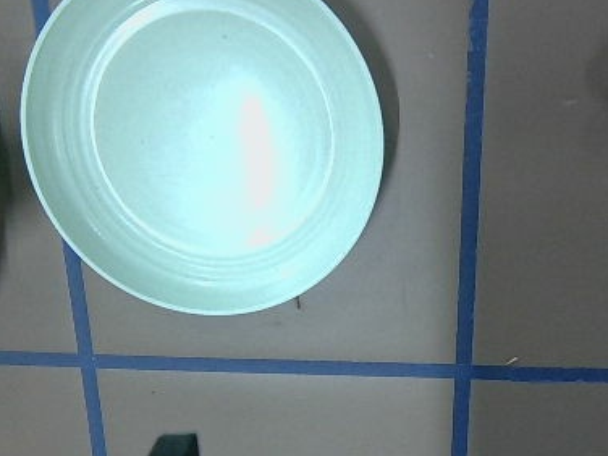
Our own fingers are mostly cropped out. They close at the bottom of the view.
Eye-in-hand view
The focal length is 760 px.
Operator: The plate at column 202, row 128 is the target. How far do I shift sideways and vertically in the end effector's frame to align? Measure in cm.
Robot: Left: 11.1 cm, then up: 5.8 cm
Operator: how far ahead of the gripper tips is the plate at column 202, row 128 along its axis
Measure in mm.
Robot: 275 mm
